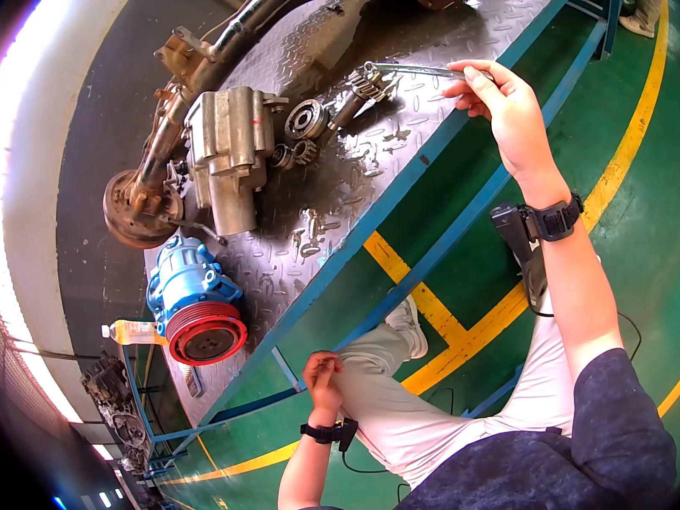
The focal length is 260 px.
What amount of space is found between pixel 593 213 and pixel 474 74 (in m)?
0.851

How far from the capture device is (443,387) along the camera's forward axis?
83.8 centimetres

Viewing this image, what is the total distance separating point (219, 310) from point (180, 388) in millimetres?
504

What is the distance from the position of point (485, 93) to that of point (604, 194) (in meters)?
0.899

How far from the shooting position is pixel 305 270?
32.5cm

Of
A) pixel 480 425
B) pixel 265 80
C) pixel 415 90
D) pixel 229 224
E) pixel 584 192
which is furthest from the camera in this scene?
pixel 584 192

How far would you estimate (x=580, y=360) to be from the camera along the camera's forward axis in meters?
0.189

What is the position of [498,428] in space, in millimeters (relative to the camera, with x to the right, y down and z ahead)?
(308, 359, 367)

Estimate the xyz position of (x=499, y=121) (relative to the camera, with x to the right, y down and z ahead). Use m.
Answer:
(0.139, -0.117, 0.175)

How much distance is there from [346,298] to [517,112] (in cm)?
105.1

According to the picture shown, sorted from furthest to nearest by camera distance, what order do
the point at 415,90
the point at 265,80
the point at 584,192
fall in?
1. the point at 584,192
2. the point at 265,80
3. the point at 415,90

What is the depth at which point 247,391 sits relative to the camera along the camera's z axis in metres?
1.618

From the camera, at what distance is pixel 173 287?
34.8 cm

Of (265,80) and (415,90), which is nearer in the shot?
(415,90)

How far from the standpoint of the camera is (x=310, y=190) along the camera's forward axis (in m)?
0.341

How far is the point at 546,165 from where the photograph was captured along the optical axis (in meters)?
0.166

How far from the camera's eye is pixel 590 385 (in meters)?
0.151

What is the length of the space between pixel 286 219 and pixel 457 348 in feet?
2.608

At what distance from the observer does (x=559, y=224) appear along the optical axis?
18.0 cm

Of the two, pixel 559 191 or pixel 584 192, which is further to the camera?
pixel 584 192

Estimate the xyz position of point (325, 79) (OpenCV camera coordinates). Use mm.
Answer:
(-30, -292, 365)

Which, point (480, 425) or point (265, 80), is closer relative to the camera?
point (480, 425)

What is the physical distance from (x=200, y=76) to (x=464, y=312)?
3.324 ft
